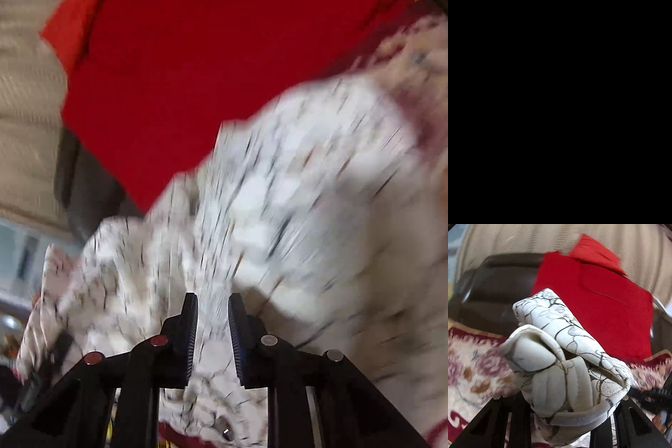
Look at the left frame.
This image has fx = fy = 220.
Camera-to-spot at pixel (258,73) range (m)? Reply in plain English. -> Somewhere near 0.292 m.
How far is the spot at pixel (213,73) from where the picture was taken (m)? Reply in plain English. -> 0.321 m, roughly.
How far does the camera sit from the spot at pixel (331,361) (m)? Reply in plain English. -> Roughly 0.061 m from the viewpoint.
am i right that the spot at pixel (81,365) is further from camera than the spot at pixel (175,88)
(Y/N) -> N.
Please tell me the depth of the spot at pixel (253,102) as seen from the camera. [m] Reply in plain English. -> 0.320 m from the camera.
